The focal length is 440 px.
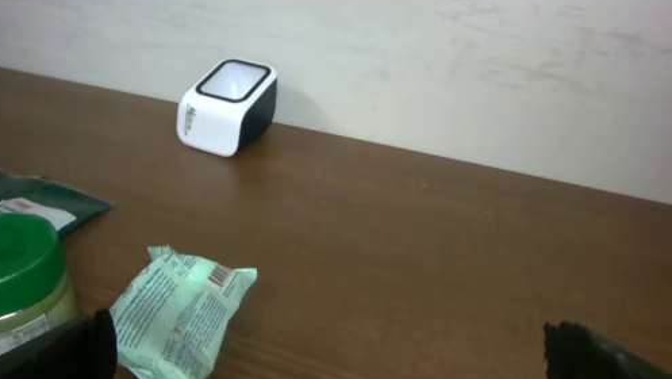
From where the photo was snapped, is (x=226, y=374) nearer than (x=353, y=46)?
Yes

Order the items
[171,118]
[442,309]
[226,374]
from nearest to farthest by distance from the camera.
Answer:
[226,374]
[442,309]
[171,118]

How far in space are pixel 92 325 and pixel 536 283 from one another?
392 mm

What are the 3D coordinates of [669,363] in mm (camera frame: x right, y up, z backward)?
(251, -131, -338)

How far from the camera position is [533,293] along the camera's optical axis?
0.389m

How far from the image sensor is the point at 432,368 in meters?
0.304

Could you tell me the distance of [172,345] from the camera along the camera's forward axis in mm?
241

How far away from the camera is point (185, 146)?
0.547 m

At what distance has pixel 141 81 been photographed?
2.210ft

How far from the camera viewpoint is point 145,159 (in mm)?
506

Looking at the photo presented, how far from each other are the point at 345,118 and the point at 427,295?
0.327 meters

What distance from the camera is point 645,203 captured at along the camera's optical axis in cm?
57.1

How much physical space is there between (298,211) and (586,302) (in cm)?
27.5

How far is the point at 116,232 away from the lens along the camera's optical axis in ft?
1.266

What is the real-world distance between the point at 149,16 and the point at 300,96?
251mm

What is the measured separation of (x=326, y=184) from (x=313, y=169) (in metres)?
0.039

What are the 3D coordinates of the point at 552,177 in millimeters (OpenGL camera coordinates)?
(291, 16, -598)

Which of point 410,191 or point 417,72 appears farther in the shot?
point 417,72

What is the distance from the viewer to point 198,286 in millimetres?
298

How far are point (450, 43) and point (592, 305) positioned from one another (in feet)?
1.099

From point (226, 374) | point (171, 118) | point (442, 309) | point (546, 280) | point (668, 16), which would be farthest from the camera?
point (171, 118)

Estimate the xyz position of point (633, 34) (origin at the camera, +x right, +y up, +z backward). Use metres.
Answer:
(0.337, 0.175, -0.500)
